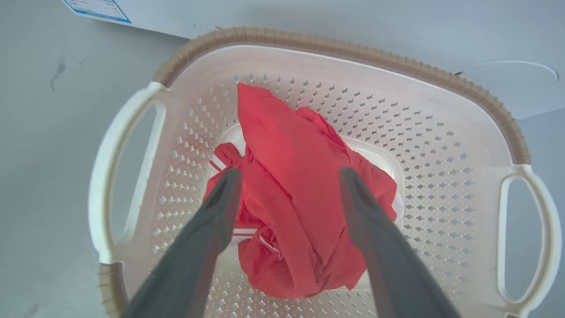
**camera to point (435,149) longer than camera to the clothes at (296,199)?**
Yes

